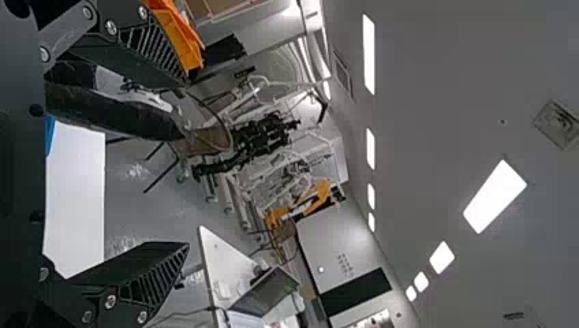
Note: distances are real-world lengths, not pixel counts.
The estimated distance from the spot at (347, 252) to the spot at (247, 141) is sixteen feet.
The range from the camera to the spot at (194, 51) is five feet.
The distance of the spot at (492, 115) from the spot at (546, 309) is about six feet.
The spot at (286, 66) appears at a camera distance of nineteen feet.
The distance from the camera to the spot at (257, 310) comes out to four feet.
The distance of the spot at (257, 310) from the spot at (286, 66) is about seventeen feet.
